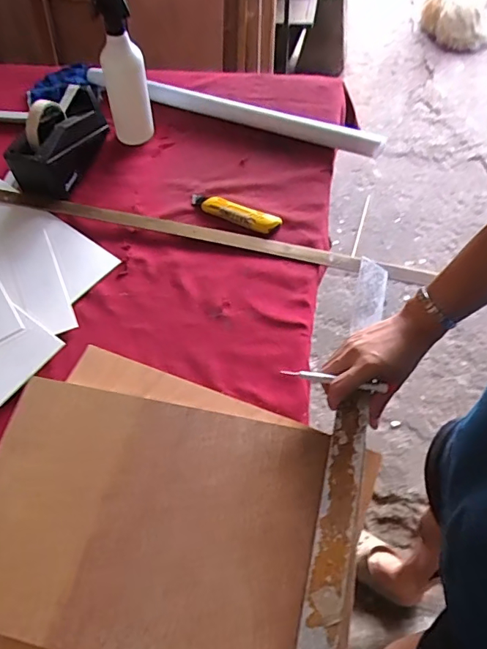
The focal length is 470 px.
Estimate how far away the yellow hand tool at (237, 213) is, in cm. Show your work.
Opposite edges: (192, 199), (278, 229)
Actual span across the line of sight ≈ 14.3 cm
Apparent span = √((278 − 192)² + (229 − 199)²) = 91 px
Depth = focal length × actual span / apparent span = 470 × 14.3 / 91 = 73.9 cm
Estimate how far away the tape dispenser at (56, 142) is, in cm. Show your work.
Opposite edges: (88, 86), (28, 194)
Actual span across the line of sight ≈ 20.5 cm
Apparent span = √((88 − 28)² + (194 − 86)²) = 124 px
Depth = focal length × actual span / apparent span = 470 × 20.5 / 124 = 77.7 cm
